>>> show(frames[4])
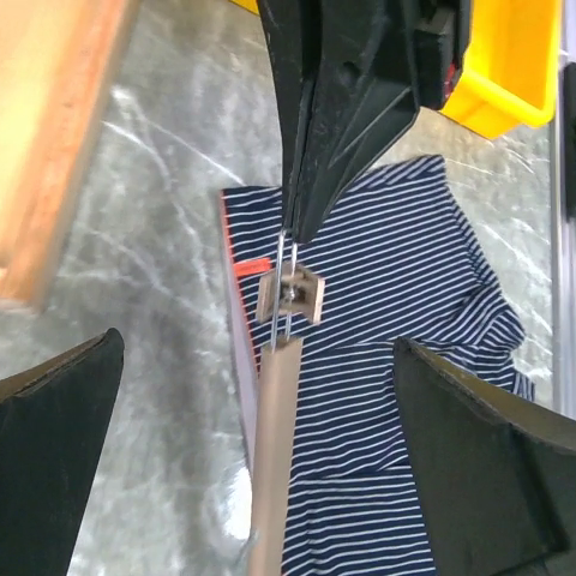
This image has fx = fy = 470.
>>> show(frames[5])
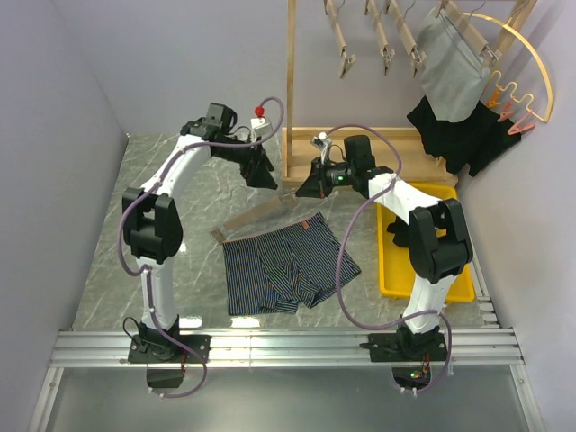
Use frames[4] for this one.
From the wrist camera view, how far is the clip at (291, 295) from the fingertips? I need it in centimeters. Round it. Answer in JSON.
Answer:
{"estimate_cm": 7}
